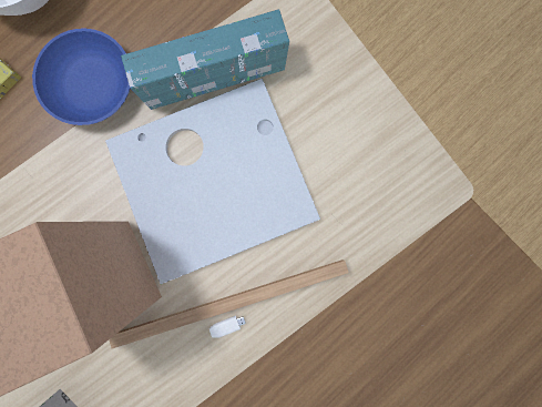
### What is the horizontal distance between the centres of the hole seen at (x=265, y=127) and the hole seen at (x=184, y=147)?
8.7 cm

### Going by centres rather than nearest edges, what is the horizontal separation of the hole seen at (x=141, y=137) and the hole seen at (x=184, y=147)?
4.6 cm

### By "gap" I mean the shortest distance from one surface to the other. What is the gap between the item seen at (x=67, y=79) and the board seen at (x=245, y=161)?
2.0 cm

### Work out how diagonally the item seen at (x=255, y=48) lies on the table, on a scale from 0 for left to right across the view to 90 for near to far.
17°

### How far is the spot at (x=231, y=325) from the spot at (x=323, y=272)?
10.8 cm

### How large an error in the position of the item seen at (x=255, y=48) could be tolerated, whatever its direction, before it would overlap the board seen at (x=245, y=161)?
0.4 cm

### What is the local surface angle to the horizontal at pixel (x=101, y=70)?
0°

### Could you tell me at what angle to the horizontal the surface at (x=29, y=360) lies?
0°

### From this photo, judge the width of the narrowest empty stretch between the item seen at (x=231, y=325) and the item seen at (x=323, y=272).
0.8 cm

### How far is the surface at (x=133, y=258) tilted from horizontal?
90°

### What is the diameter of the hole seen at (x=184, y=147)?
4.0 cm

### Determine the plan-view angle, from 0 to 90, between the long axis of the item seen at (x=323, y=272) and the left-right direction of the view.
18°

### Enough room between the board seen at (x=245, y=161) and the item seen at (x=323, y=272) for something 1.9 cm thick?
yes

